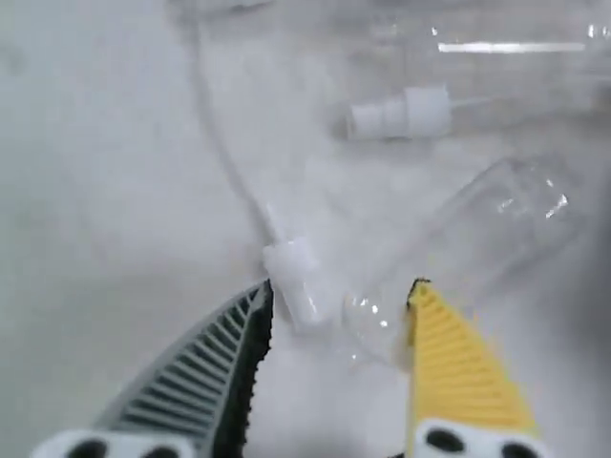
- Depth to the spot at (569, 138), please.
[A] 11.5 cm [B] 19.7 cm
- B
- I'd like the distance from the camera to the spot at (591, 348).
[A] 5.8 cm [B] 10.6 cm [C] 19.2 cm
- C
- How far from the camera would you say the spot at (306, 212) is?
[A] 5.2 cm [B] 20.7 cm [C] 10.4 cm [D] 41.4 cm
- B
- Give me the depth of the spot at (68, 427).
[A] 10.8 cm [B] 21.4 cm
- B
- Camera-to-spot at (463, 52) range?
[A] 34.5 cm [B] 97.8 cm [C] 20.5 cm [D] 58.1 cm
- C
- What is the distance between the camera and the spot at (461, 72)?
[A] 20.4 cm [B] 11.7 cm [C] 6.7 cm
- A
- Give me the range from the camera to the spot at (602, 69).
[A] 19.6 cm [B] 42.8 cm
- A
